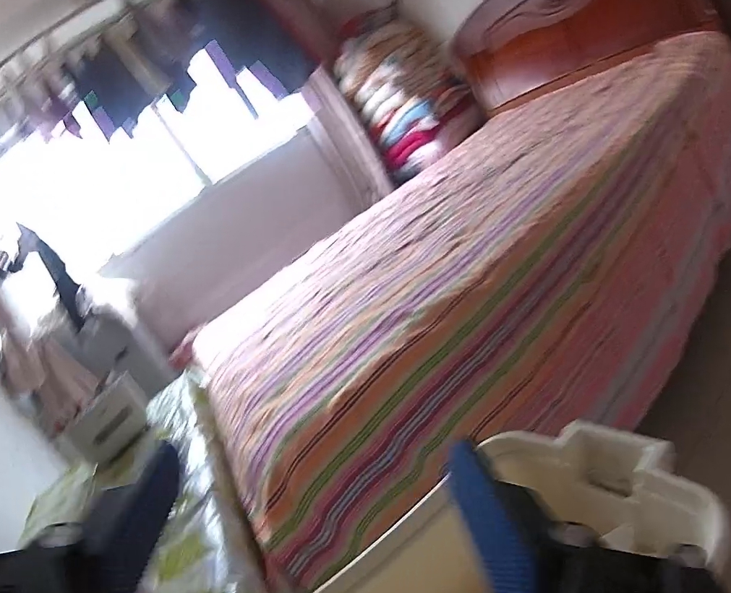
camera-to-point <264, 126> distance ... 9.3 ft
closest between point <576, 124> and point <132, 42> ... point <576, 124>
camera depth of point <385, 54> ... 7.6 ft
